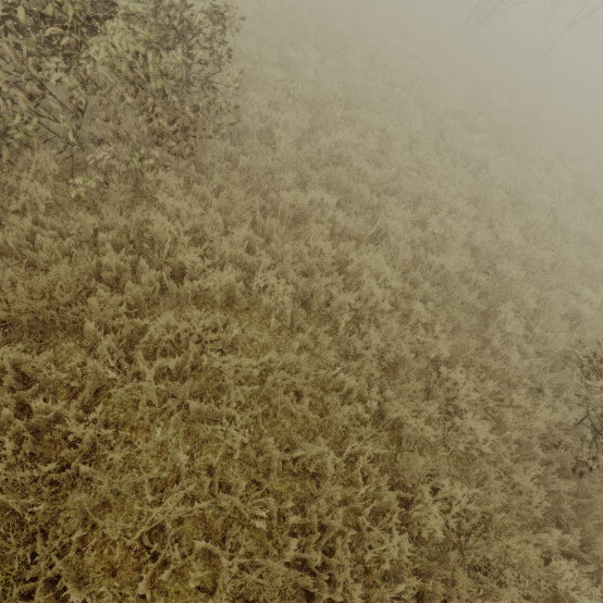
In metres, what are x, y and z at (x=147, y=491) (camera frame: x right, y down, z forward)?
(-1.44, 1.77, 3.14)

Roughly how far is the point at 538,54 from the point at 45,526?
26562mm

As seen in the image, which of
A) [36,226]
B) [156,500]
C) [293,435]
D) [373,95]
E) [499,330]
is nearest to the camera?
[156,500]

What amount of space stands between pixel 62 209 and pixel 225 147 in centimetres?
290

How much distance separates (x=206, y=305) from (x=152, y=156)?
2.62 m

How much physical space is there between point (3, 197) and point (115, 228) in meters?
1.23

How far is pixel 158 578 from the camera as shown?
9.54 ft

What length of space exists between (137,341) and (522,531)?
5.04 m

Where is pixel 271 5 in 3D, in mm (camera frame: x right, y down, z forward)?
(-984, -9507, 11608)

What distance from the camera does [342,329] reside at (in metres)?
4.80

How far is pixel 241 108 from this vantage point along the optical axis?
6.91 metres

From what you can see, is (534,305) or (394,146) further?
(394,146)

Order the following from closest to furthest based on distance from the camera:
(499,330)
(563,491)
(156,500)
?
(156,500) < (563,491) < (499,330)

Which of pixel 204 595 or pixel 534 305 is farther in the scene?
pixel 534 305

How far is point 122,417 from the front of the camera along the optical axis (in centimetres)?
355

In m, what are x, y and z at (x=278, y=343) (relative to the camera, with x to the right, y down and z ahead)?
(-0.32, 0.58, 4.68)

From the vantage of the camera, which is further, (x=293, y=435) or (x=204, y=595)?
(x=293, y=435)

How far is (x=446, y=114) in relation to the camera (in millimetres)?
10269

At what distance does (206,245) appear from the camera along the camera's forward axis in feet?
15.4

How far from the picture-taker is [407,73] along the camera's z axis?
11.3 meters

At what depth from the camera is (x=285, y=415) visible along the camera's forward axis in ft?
13.5

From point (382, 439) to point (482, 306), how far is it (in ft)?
10.7

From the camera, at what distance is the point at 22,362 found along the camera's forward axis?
11.0 feet
